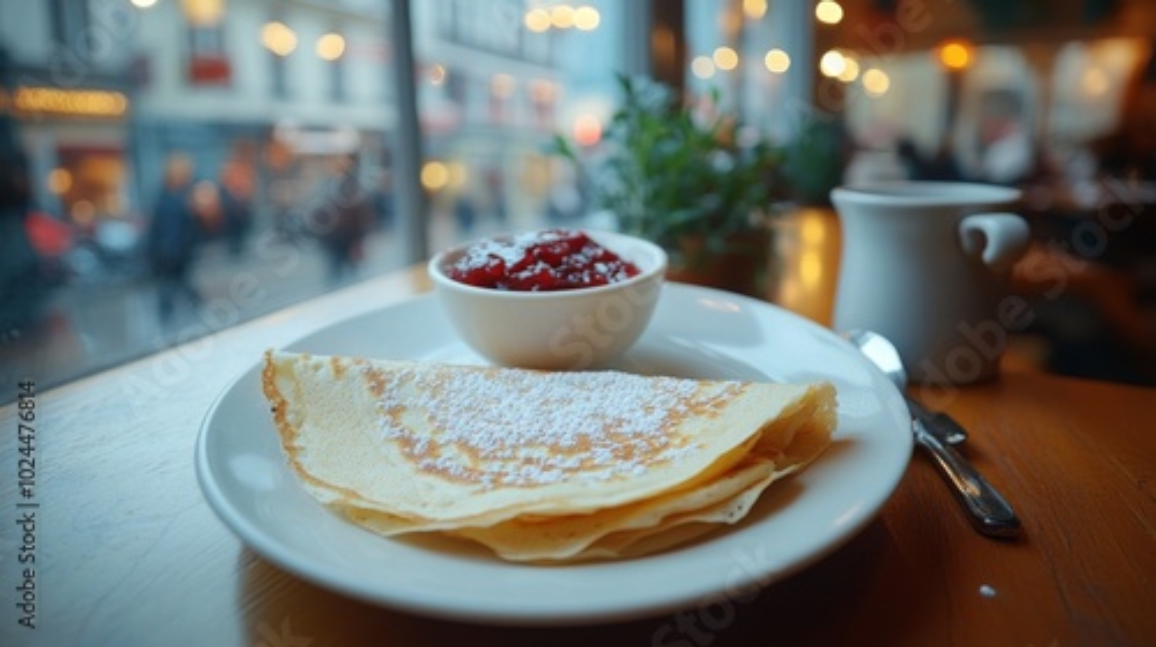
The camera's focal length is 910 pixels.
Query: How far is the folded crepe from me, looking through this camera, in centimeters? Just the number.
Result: 32.9
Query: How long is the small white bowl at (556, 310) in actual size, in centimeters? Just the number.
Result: 10.0
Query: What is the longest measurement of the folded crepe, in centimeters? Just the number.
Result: 19.2
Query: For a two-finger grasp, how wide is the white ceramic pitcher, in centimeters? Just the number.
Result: 10.8
